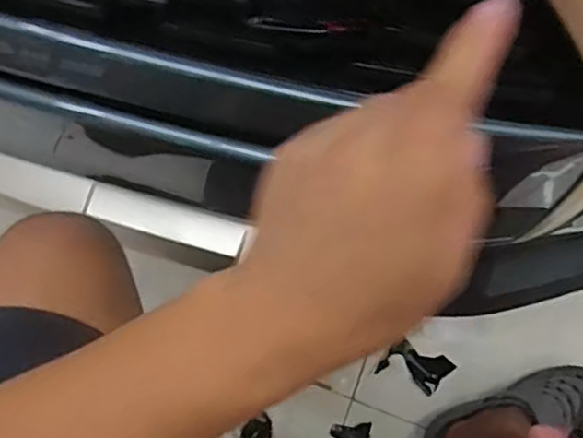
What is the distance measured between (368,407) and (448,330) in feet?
0.558

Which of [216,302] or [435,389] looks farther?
[435,389]

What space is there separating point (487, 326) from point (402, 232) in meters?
0.813

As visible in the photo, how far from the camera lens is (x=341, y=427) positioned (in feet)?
3.102

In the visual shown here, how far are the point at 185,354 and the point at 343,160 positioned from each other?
9.4 cm

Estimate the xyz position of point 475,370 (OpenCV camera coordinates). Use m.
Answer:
(0.282, 0.231, 0.970)

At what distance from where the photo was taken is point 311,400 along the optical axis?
958mm

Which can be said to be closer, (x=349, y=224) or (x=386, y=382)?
(x=349, y=224)

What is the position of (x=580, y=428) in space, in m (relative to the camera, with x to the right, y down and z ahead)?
(0.129, 0.093, 0.283)

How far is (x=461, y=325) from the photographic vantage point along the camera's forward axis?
3.210 ft

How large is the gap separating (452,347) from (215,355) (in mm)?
801

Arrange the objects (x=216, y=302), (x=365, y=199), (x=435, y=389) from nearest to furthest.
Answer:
(x=365, y=199) < (x=216, y=302) < (x=435, y=389)

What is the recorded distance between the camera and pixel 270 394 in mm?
245

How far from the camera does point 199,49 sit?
13.79 inches

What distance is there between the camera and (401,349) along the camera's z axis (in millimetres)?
980

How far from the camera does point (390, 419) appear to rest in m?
0.949

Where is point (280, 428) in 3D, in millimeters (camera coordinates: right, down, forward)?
(-16, 308, 942)

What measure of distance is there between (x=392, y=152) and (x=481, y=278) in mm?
505

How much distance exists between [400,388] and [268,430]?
20.6 centimetres

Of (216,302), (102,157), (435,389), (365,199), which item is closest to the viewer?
(365,199)

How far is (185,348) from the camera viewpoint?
0.242 metres

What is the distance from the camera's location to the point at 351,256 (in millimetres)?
227

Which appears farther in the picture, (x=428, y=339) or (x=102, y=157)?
(x=102, y=157)
